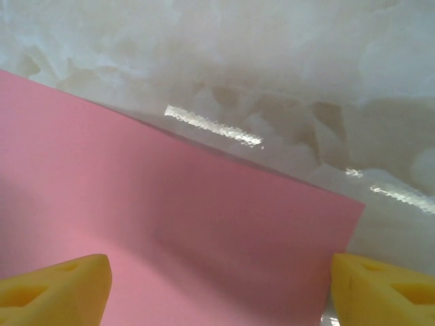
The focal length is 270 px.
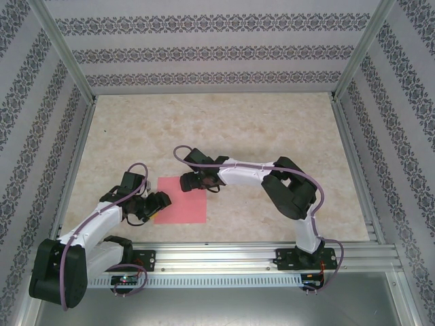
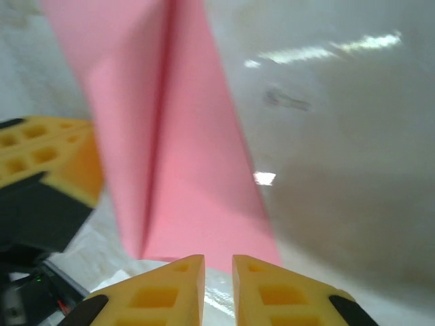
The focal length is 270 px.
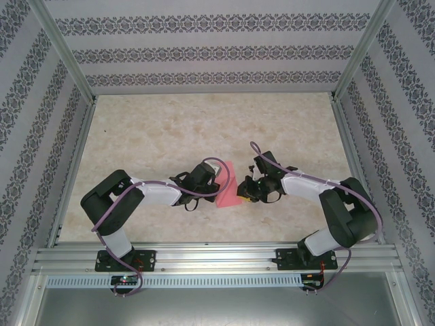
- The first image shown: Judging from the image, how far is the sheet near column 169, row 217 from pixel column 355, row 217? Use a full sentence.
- distance from the sheet near column 169, row 217 to pixel column 355, row 217 is roughly 2.7in
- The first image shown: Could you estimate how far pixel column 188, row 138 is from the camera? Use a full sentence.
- The distance between the camera and pixel column 188, row 138 comes out to 4.1in.
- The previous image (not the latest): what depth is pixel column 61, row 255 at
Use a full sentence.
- Pixel column 61, row 255 lies at roughly 12.7in from the camera.
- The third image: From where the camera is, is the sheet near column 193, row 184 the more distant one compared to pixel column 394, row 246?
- Yes
